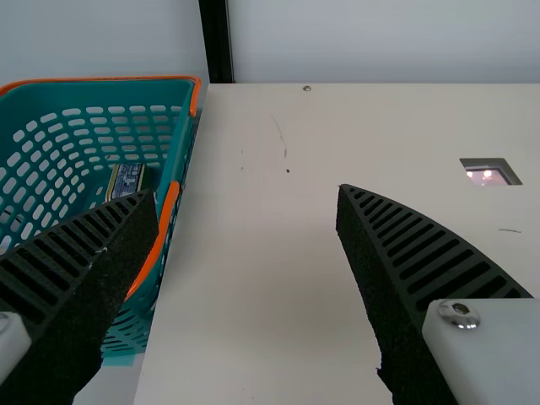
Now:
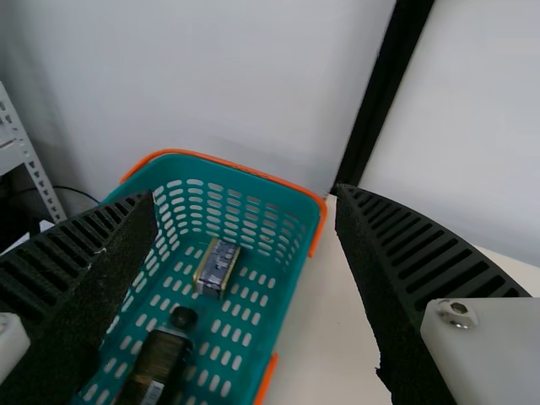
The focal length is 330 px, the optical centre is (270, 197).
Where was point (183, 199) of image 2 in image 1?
[67, 135]
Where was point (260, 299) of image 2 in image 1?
hidden
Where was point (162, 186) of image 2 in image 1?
[34, 121]
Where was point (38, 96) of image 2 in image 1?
out of view
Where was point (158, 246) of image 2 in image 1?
[58, 187]
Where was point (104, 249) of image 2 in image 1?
on the gripper
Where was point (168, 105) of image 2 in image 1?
[17, 53]
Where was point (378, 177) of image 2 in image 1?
[245, 55]
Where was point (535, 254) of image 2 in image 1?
[398, 79]
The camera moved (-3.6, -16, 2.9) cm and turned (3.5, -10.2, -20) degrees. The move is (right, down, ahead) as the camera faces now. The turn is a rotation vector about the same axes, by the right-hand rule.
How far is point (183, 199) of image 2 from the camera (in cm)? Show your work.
Same point in image 1: (67, 135)
Lens distortion: small
With the camera's turn undone = (67, 135) rotated by (-3.5, 10.2, 20) degrees = (168, 110)
Disparity in y = 110 − 199 = -89 px
Pixels from centre = 110 − 197 = -87 px
Depth = (focal length × move down − pixels from centre × move ahead) ÷ disparity = (330 × (-16) − (-87) × 2.9) ÷ (-89) = (-5280 − (-252.3)) ÷ (-89) = -5027.7 ÷ (-89) = 56.5 cm
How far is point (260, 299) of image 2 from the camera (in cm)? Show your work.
Same point in image 1: hidden, so can't triangulate
Estimated depth ≈ 55.2 cm
